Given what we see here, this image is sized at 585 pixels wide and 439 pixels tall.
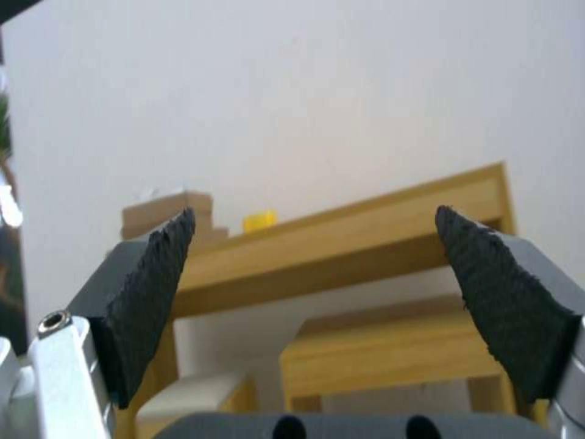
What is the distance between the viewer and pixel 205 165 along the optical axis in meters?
1.493

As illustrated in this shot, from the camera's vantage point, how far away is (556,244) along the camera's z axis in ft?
3.638

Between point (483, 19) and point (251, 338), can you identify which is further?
point (251, 338)

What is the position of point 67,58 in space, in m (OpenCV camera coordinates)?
(-1.095, -0.592, 1.439)

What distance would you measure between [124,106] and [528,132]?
6.111 feet

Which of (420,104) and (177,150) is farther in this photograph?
(177,150)

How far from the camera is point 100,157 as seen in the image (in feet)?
5.017

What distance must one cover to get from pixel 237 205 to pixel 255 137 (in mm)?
257

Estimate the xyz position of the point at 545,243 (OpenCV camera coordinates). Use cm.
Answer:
(95.2, 6.3, 111.2)

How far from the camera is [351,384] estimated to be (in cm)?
79.1

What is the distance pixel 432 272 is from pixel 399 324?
39.0cm

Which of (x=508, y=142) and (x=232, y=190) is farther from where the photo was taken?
(x=232, y=190)

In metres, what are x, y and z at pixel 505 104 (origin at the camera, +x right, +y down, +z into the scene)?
(0.828, -0.340, 1.149)

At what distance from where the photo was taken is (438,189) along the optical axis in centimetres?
73.5

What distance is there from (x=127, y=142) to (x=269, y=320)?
1.038 m

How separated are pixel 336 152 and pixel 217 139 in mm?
591

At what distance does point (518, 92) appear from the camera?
1137 millimetres

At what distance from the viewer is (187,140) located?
1.516 metres

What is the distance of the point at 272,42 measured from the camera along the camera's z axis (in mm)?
1390

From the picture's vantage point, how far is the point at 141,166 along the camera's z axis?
1.587m

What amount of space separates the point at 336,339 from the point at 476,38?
1.045 m
